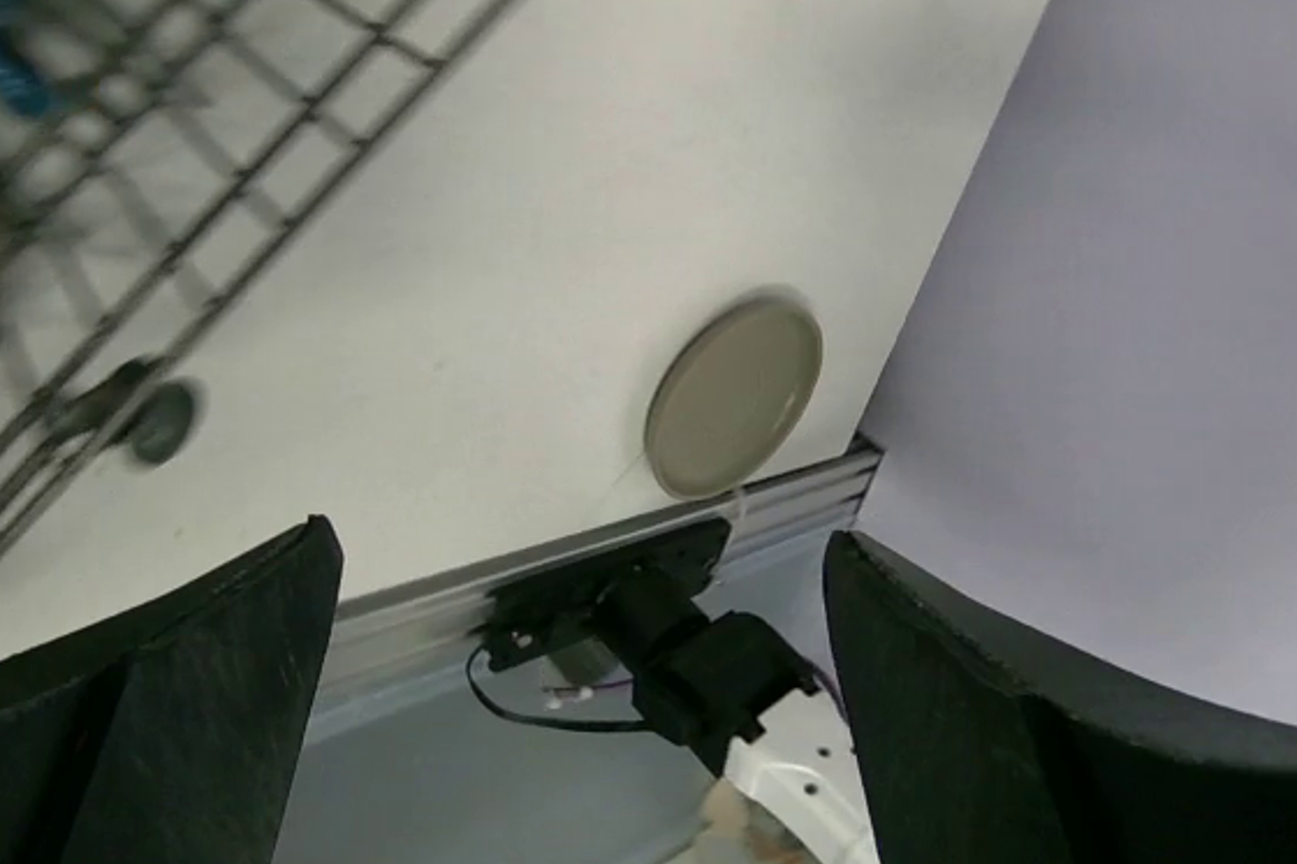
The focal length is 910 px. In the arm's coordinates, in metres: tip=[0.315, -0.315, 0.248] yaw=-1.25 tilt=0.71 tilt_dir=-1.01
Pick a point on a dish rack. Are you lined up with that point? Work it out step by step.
Dish rack: pixel (218, 116)
Going straight down, the gripper lands at: (131, 116)
Gap right in the image ≈ 0.026 m
Gap up in the image ≈ -0.007 m
Image right, in the arm's axes = (cos(yaw), sin(yaw)) = (cos(-1.25), sin(-1.25)) = (0.315, -0.949)
Image up, in the arm's axes = (-sin(yaw), cos(yaw)) = (0.949, 0.315)
Move = gap right * image right + gap up * image up = 0.026 * (0.315, -0.949) + (-0.007) * (0.949, 0.315) = (0.002, -0.027) m
Target = tip + move = (0.315, -0.315) + (0.002, -0.027) = (0.317, -0.342) m
Distance to move = sqrt(0.002^2 + (-0.027)^2) = 0.027 m
Lined up (within 0.02 m)? 0.027 >= 0.02, so no
